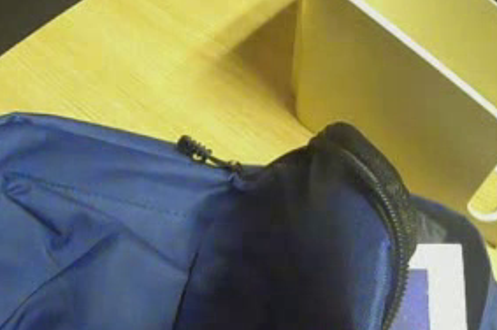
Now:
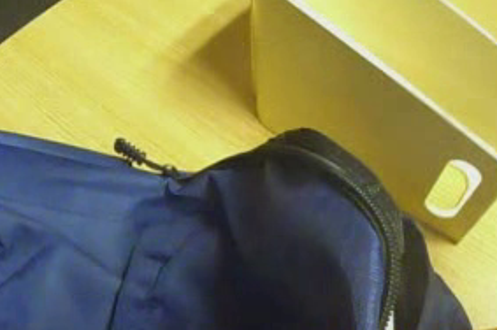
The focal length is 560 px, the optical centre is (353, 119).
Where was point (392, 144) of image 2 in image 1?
[433, 144]
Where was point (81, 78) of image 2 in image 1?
[113, 71]
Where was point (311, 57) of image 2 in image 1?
[356, 55]
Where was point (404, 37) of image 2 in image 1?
[451, 38]
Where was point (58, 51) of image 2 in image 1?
[91, 44]
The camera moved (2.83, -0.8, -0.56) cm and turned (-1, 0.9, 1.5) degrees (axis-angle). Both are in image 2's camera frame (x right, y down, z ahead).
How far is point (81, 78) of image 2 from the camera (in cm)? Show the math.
Same point in image 1: (113, 71)
Lens distortion: too large to triangulate
Estimated depth ≈ 48.6 cm
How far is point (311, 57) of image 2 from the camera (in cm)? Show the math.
Same point in image 1: (356, 55)
Lens distortion: too large to triangulate
Estimated depth ≈ 38.0 cm
